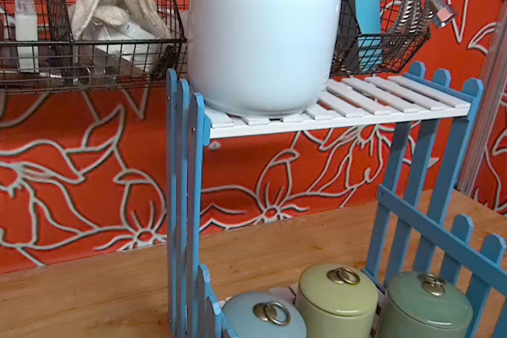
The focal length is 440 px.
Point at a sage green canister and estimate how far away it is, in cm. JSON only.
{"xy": [425, 321], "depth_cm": 42.9}
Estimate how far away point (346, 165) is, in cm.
84.2
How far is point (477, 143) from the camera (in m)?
0.93
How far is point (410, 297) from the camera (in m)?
0.45
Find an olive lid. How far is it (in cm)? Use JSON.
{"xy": [337, 288], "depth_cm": 44.7}
